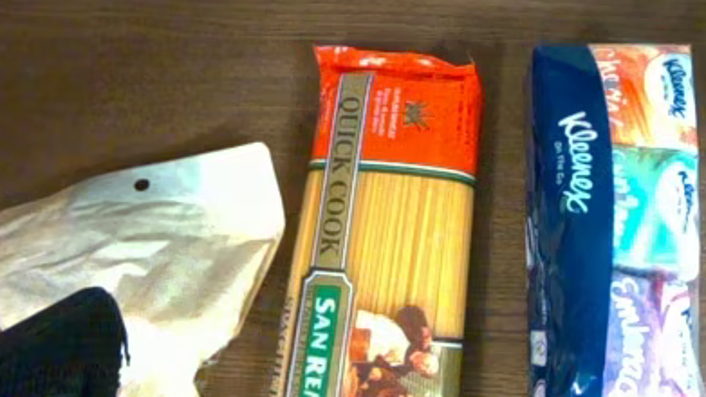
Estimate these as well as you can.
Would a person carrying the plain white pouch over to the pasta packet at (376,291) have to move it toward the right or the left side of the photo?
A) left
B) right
B)
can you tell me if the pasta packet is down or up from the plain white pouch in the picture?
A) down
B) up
A)
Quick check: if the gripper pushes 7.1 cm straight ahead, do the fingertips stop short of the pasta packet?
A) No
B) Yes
B)
